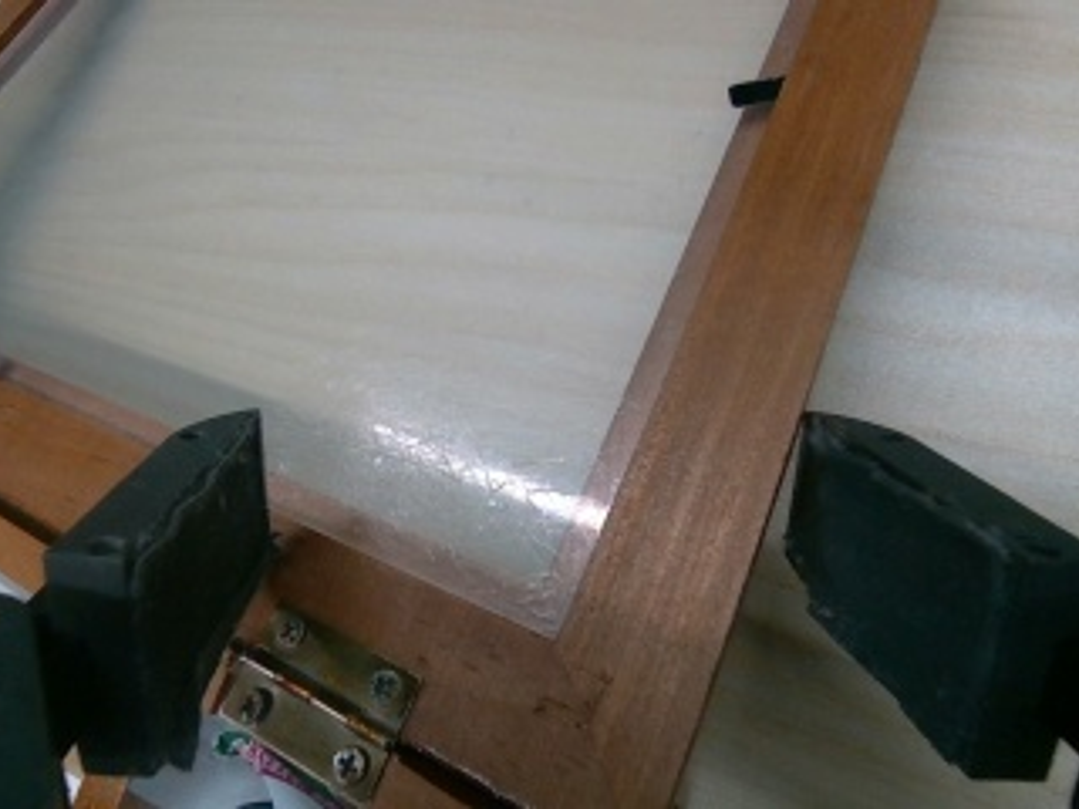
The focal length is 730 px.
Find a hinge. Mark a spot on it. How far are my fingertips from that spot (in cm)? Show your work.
Where the fingertips would meet: at (521, 460), depth ≈ 11.2 cm
Hinge: at (318, 699), depth ≈ 8.9 cm
Forward = object depth - fingertip depth = 8.9 - 11.2 = -2.3 cm
Right of the fingertips ≈ -2.7 cm
Down from the fingertips ≈ 2.7 cm
Distance = √(forward² + right² + down²) = √((-2.3)² + (-2.7)² + 2.7²) = 4.5 cm
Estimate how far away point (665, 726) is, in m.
0.08
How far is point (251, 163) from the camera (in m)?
0.20
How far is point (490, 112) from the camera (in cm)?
17.4
